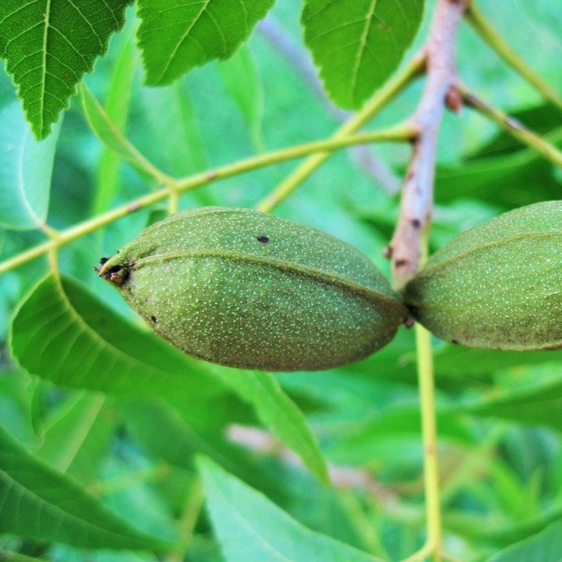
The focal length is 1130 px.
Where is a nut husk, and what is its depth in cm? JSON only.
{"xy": [256, 290], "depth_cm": 16.3}
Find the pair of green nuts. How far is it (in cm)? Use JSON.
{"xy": [358, 307], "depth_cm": 17.4}
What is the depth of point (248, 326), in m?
0.163
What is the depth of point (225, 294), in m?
0.161
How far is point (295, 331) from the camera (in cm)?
16.6
